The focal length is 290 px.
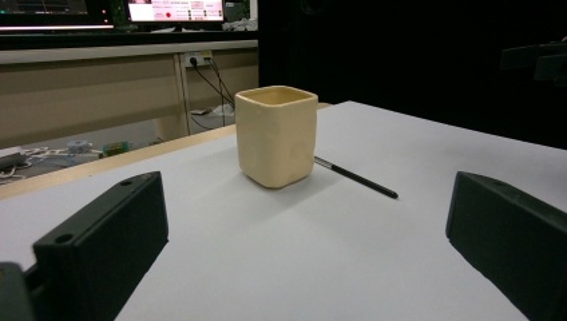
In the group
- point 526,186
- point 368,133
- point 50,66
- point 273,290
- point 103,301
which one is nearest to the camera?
point 103,301

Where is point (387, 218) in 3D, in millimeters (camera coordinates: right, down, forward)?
(115, 64, 322)

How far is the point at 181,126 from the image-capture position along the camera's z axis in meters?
1.787

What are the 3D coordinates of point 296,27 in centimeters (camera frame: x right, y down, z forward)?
(6.2, -65.8, 143.0)

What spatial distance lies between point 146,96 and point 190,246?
146.7 centimetres

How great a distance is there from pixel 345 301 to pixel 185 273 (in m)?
0.137

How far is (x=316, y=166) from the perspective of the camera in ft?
1.416

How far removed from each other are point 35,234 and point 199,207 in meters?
0.161

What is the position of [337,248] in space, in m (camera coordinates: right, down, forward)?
(0.052, 0.085, 0.282)

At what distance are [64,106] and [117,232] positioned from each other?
1580 millimetres

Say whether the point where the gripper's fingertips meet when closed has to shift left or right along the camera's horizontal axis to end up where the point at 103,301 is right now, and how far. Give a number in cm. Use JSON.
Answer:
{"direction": "left", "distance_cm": 4.8}

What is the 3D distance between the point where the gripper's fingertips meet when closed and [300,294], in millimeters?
157

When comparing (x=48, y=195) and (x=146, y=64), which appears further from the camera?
(x=146, y=64)

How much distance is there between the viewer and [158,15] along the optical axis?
1.659 m

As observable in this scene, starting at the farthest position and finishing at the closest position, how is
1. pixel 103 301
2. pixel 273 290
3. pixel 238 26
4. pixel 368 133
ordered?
pixel 238 26
pixel 368 133
pixel 273 290
pixel 103 301

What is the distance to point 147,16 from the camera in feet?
5.377

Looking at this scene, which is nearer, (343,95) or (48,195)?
(48,195)

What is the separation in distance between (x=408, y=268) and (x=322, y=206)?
0.371 feet

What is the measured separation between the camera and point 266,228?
0.306 metres

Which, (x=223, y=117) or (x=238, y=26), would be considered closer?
(x=238, y=26)

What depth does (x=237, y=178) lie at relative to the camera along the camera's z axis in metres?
0.396

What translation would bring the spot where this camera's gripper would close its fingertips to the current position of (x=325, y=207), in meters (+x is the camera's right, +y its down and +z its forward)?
(0.039, 0.048, 0.226)

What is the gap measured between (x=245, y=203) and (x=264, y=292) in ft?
0.411

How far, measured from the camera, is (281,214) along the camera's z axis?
32.8cm

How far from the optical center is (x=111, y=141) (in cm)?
215.7

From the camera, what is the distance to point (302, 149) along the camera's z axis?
36.3 centimetres

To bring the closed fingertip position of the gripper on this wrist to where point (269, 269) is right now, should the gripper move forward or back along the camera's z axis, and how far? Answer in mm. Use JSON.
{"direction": "forward", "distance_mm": 143}
